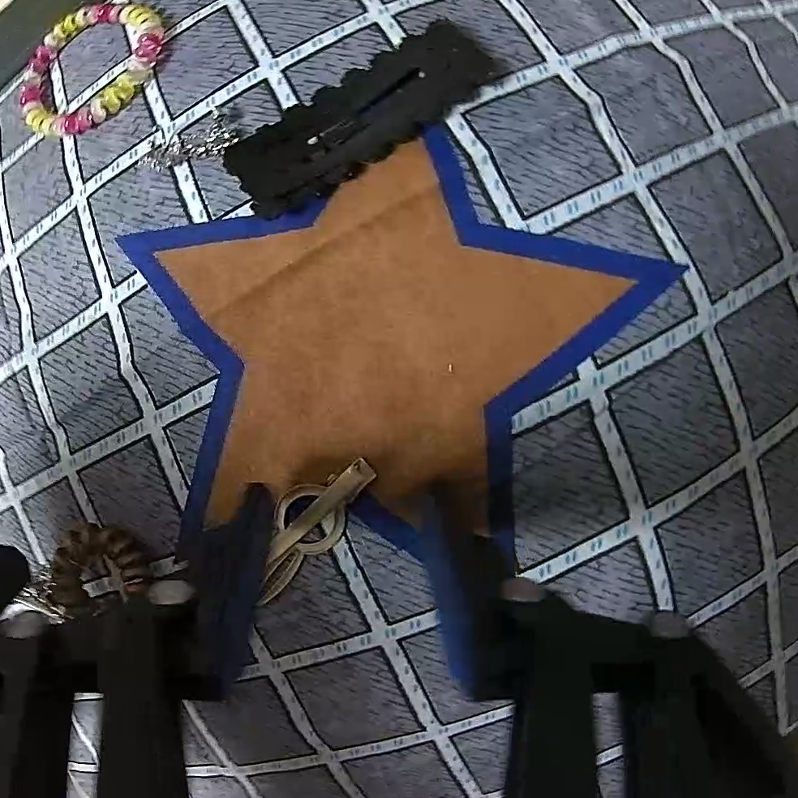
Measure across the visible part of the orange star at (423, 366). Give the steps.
True size ≈ 9.0 cm
Endpoints: (379, 163), (450, 489)
Apparent size = √((450 - 379)² + (489 - 163)²) = 334 px
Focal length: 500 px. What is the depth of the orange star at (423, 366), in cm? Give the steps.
Distance = focal length × true size / apparent size = 500 × 9.0 / 334 = 13.5 cm
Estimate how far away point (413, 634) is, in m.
0.128
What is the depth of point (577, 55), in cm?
11.6
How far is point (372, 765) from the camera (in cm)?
13.1
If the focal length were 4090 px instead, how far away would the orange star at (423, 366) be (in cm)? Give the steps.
Distance = focal length × true size / apparent size = 4090 × 9.0 / 334 = 110.2 cm
